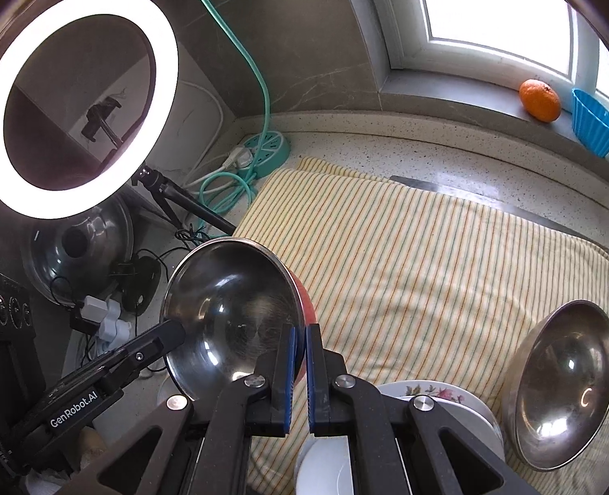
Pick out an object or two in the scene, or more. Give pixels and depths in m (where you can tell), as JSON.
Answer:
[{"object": "steel lid", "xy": [82, 248]}, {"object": "ring light", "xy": [78, 101]}, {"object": "floral plate", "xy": [437, 391], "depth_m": 0.167}, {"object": "cloth", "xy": [400, 268], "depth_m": 0.254}]

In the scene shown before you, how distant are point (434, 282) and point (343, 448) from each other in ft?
0.599

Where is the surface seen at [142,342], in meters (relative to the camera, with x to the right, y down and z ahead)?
(-0.098, 0.055, 0.121)

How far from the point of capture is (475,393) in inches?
6.65

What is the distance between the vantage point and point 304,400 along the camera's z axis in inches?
8.91

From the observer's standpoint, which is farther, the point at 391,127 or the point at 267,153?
the point at 267,153

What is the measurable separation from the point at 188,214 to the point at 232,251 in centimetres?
40.1

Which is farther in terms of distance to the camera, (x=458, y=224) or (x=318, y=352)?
(x=458, y=224)

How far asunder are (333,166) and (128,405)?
0.588 m

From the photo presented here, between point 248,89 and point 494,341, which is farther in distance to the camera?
point 248,89

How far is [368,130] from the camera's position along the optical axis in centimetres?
41.2

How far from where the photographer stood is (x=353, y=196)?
1.068ft

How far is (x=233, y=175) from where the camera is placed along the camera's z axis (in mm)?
393

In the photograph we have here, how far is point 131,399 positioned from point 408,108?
71.9cm

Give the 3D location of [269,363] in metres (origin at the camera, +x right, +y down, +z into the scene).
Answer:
(-0.013, 0.043, 0.086)

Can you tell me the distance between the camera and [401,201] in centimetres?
29.7

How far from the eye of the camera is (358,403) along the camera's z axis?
6.4cm

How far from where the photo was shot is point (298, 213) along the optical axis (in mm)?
341
